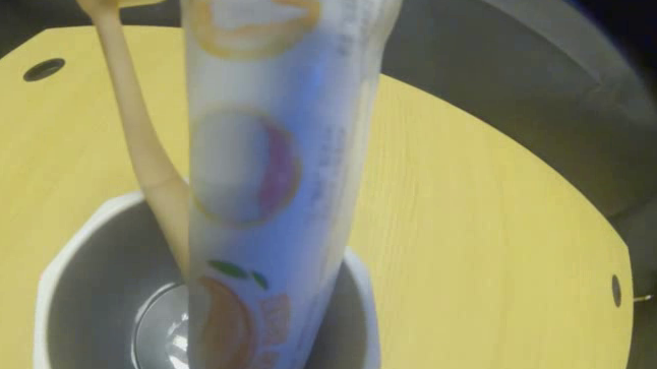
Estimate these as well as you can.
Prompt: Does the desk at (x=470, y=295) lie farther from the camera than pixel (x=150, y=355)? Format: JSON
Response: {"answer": true}

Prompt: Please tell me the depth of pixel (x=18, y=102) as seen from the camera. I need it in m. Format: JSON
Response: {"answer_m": 0.254}

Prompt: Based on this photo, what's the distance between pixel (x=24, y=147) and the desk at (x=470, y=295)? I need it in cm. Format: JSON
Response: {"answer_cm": 45.1}

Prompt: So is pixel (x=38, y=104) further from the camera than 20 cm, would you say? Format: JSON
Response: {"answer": true}

